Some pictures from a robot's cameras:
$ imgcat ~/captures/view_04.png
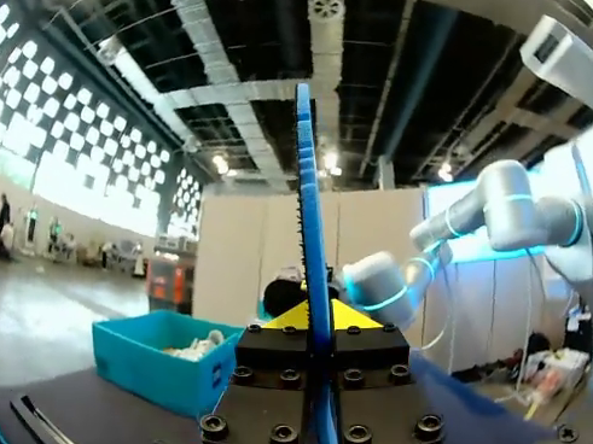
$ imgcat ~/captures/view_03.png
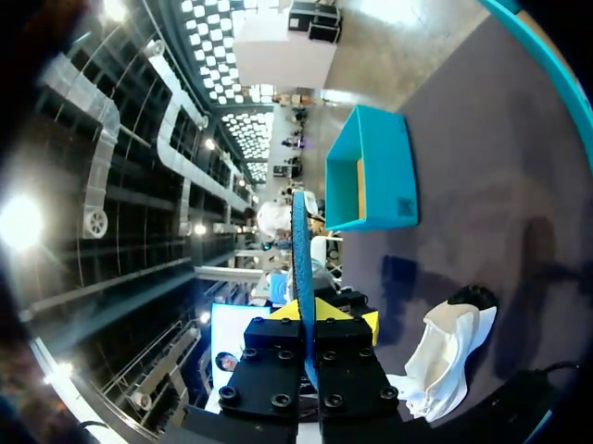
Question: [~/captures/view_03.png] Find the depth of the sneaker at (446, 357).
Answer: The estimated depth of the sneaker at (446, 357) from the camera is 0.6 feet.

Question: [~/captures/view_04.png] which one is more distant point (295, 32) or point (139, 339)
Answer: Between point (139, 339) and point (295, 32), the one that lies farther from the camera is point (295, 32).

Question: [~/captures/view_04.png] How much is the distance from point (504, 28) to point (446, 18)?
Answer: The vector from point (504, 28) to point (446, 18) has a length of 5.2 feet.

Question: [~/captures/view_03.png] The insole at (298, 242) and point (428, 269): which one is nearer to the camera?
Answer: Of the insole at (298, 242) and point (428, 269), the shallower in depth is the insole at (298, 242).

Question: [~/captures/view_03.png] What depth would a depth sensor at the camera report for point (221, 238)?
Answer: Point (221, 238) has a depth from the camera of 25.2 feet.

